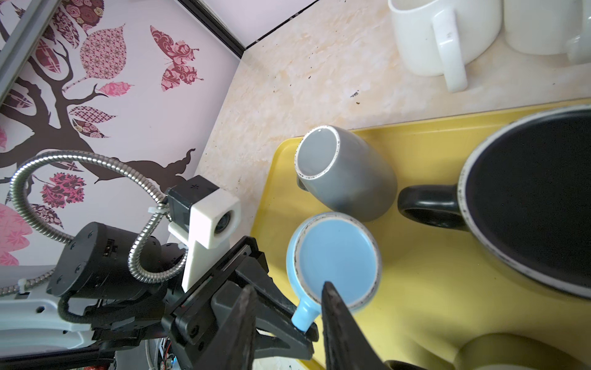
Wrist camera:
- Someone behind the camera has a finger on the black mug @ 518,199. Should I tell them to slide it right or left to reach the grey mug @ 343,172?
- left
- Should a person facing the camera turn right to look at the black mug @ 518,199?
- no
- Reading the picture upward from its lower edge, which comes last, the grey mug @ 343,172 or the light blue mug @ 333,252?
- the grey mug
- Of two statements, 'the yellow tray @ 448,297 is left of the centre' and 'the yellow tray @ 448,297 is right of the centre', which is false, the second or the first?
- the first
